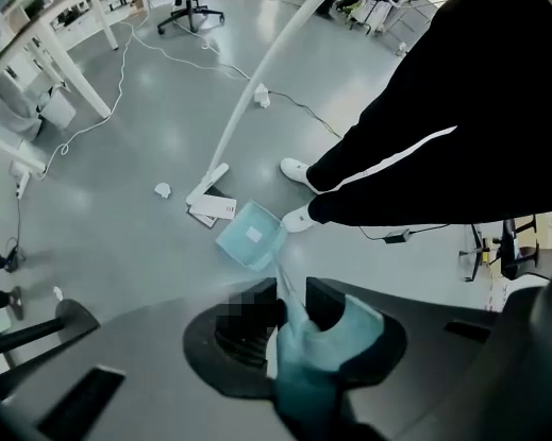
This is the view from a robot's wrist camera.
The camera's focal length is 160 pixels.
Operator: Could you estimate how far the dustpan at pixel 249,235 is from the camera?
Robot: In this image, the depth of the dustpan at pixel 249,235 is roughly 74.8 centimeters.
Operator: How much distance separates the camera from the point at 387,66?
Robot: Seen from the camera, the point at 387,66 lies at a depth of 109.3 centimeters.
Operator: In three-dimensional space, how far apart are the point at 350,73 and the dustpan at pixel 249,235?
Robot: The vector from the point at 350,73 to the dustpan at pixel 249,235 has a length of 155.3 centimeters.
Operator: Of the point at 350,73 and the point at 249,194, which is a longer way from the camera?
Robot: From the camera's viewpoint, the farther of the point at 350,73 and the point at 249,194 is the point at 350,73.
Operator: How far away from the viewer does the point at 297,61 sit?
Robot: The camera depth at the point at 297,61 is 90.2 centimeters.
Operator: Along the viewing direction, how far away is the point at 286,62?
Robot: The point at 286,62 has a depth from the camera of 88.5 centimeters.
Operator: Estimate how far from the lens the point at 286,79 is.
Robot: The depth of the point at 286,79 is 86.6 centimeters.
